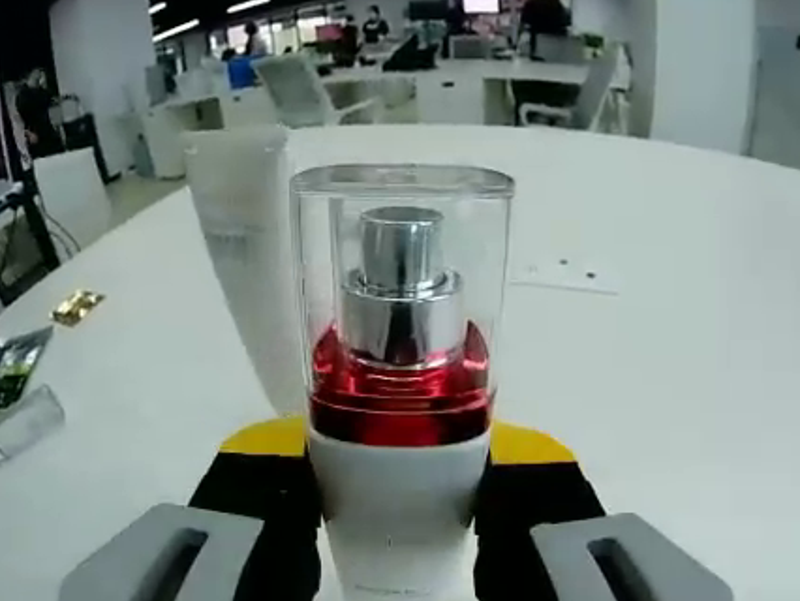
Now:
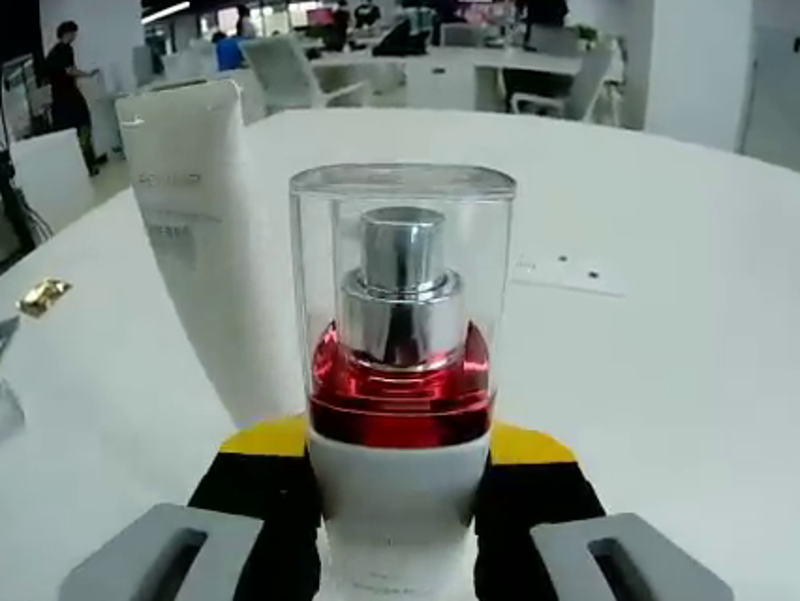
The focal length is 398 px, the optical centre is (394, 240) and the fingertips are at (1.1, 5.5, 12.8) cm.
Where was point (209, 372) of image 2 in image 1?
[259, 374]
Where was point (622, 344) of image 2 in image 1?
[618, 338]
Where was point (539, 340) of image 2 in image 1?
[540, 336]
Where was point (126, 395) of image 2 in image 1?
[162, 396]
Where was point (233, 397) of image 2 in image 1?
[276, 397]
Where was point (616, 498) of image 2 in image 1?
[616, 498]
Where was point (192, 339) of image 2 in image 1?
[245, 342]
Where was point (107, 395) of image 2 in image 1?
[144, 396]
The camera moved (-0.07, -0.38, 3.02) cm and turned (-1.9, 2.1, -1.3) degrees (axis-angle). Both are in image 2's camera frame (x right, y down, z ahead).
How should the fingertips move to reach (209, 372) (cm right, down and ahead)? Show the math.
In image 1: (259, 374)
Lens distortion: too large to triangulate
Depth: about 14.5 cm
Right of the camera: about -7.6 cm
Down from the camera: about 5.5 cm
Offset = (right, down, depth) - fingertips = (-7.6, 5.5, 14.5) - (1.1, 5.5, 12.8) = (-8.7, 0.0, 1.7) cm
Is that point where the fingertips would close? no
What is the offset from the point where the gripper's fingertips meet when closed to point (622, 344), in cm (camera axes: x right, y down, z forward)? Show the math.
In image 1: (618, 338)
Lens distortion: large, but it mostly cancels out here
Without the rotation = (618, 338) rotated by (1.9, -2.1, 1.3) degrees = (596, 327)
Disparity in x = 596 - 622 = -26 px
Pixels from centre = 596 - 394 = 202 px
Depth = (focal length * move right - pixels from centre * move ahead) / disparity = (398 * (-0.07) - 202 * 3.02) / (-26) = (-27.86 - 610.04) / (-26) = -637.9 / (-26) = 24.5 cm
Right of the camera: about 16.3 cm
Down from the camera: about 7.5 cm
Offset = (right, down, depth) - fingertips = (16.3, 7.5, 24.5) - (1.1, 5.5, 12.8) = (15.2, 2.0, 11.7) cm
Is that point where the fingertips would close? no
